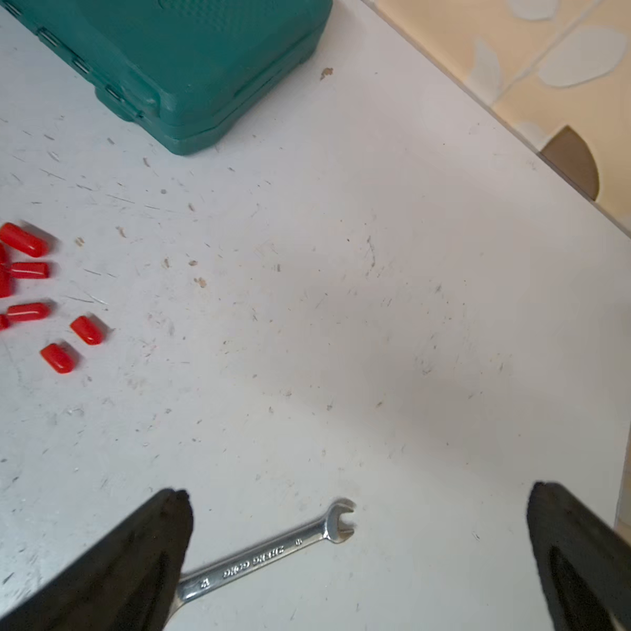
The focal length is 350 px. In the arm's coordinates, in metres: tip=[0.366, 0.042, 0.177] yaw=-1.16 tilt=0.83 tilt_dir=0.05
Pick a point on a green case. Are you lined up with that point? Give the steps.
Green case: pixel (178, 62)
Going straight down, the gripper lands at: (265, 458)
Gap right in the picture ≈ -0.084 m
Gap up in the picture ≈ 0.237 m
Picture right, in the arm's axes = (cos(yaw), sin(yaw)) = (cos(-1.16), sin(-1.16)) = (0.399, -0.917)
Picture up, in the arm's axes = (-sin(yaw), cos(yaw)) = (0.917, 0.399)
Move = gap right * picture right + gap up * picture up = -0.084 * (0.399, -0.917) + 0.237 * (0.917, 0.399) = (0.184, 0.172) m
New position = tip + move = (0.366, 0.042) + (0.184, 0.172) = (0.550, 0.214) m
Distance to move = sqrt(0.184^2 + 0.172^2) = 0.252 m
Lined up (within 0.02 m)? 0.252 >= 0.02, so no
